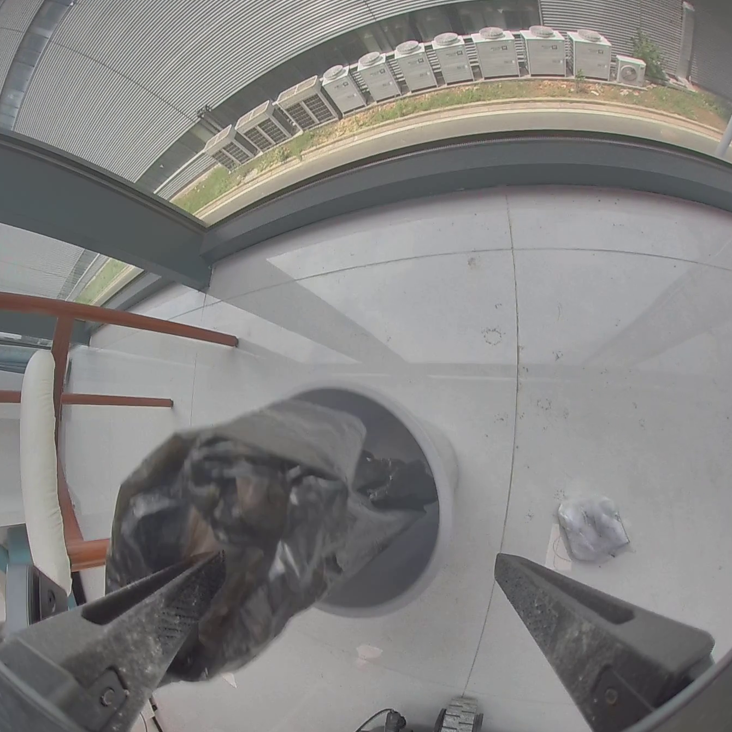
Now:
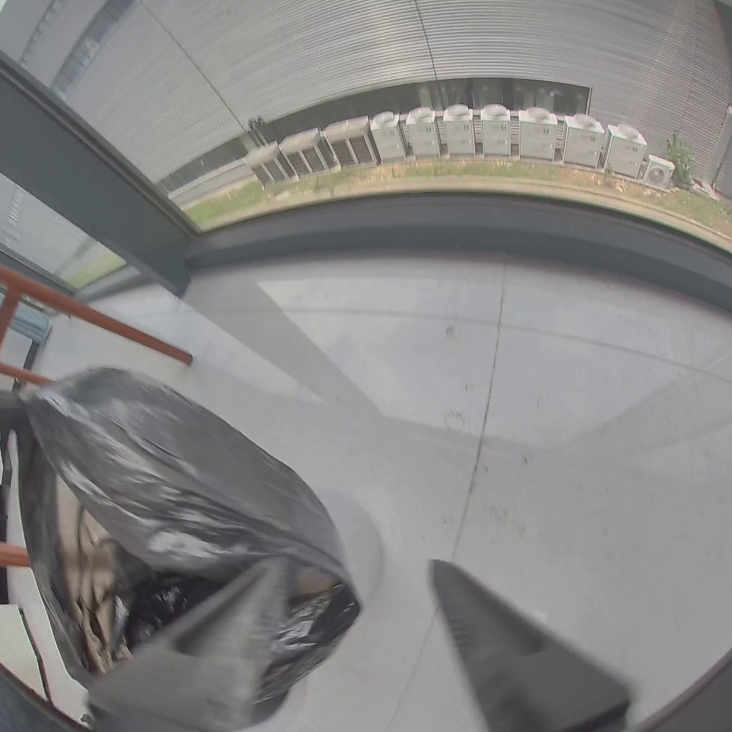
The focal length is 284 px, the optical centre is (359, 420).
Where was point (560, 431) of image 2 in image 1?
[582, 329]
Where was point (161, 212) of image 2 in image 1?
[169, 218]
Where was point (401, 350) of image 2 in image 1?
[433, 288]
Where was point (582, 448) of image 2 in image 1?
[603, 341]
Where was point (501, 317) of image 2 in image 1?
[512, 242]
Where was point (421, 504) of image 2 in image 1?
[479, 411]
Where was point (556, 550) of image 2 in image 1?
[599, 429]
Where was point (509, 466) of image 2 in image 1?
[545, 365]
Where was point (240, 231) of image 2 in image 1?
[249, 216]
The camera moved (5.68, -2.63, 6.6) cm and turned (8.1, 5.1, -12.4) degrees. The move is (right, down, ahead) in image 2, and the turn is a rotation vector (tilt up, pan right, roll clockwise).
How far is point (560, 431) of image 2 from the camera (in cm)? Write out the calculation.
In image 1: (582, 329)
Lens distortion: too large to triangulate
Depth by eye ≈ 30.9 cm
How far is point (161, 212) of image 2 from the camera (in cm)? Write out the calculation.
In image 1: (169, 218)
Lens distortion: too large to triangulate
Depth by eye ≈ 51.4 cm
